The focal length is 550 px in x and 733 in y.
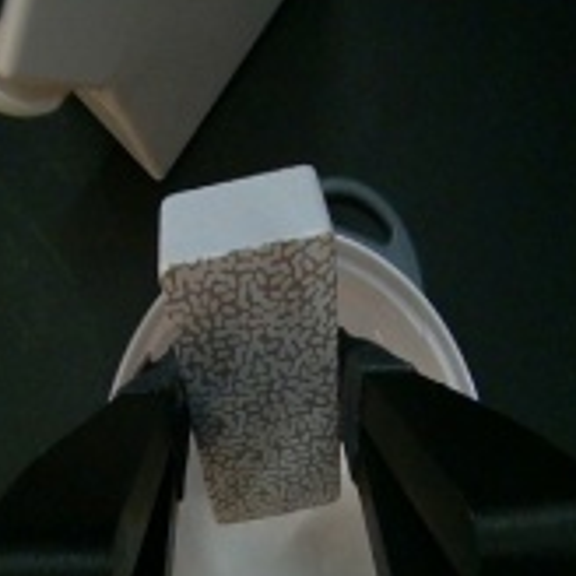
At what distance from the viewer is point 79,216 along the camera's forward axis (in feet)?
0.74

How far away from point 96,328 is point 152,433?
130 mm

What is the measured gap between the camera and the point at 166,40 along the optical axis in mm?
179

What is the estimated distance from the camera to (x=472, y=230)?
8.22 inches

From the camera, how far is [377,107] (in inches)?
8.75

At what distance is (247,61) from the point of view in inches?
9.07

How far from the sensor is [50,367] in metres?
0.21

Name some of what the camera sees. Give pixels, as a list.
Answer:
- rice packet (251, 345)

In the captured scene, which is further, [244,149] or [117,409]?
[244,149]

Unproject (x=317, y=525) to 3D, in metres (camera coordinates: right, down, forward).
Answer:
(0.010, 0.060, 0.188)

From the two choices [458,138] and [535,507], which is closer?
[535,507]

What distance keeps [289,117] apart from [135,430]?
5.88 inches

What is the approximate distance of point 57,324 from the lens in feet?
0.71

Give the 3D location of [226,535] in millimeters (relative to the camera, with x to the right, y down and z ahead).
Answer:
(-21, 64, 187)

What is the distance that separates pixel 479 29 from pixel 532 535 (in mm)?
185

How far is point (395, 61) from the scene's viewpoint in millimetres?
225

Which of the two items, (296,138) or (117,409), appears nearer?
(117,409)
